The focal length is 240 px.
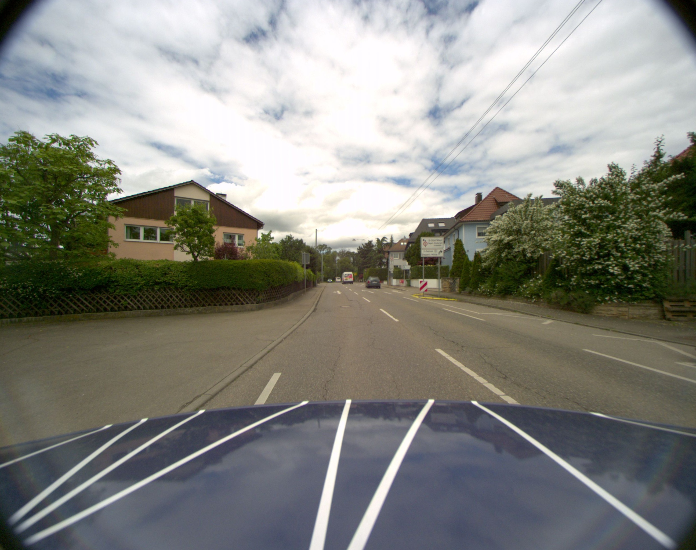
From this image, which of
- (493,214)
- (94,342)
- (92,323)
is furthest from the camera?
(493,214)

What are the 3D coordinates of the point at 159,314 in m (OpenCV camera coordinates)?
(-7.46, 1.43, 9.63)

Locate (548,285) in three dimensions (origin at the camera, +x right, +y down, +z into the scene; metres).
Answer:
(8.99, 0.37, 11.01)

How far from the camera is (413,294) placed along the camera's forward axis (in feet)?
70.5

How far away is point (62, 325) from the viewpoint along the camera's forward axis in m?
8.74

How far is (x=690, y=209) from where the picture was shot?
9.26 meters

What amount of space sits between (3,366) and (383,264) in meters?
62.0

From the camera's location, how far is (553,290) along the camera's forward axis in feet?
35.4

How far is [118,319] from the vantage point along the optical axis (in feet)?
30.3

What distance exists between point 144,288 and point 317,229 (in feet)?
92.0

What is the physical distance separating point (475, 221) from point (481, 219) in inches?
28.1

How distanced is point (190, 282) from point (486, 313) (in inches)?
494

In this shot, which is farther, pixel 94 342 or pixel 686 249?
pixel 686 249

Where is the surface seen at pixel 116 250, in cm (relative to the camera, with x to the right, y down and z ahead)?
(-1668, -191, 1748)

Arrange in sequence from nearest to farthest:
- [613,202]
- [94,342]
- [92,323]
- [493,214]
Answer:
1. [94,342]
2. [613,202]
3. [92,323]
4. [493,214]

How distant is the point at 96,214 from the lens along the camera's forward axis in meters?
8.72

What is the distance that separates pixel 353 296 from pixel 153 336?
13.9 meters

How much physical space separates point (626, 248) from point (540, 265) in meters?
4.47

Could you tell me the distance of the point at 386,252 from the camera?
212 feet

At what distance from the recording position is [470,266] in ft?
58.6

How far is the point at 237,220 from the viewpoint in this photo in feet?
70.4

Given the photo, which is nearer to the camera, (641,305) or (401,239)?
(641,305)

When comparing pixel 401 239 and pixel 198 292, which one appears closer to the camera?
pixel 198 292
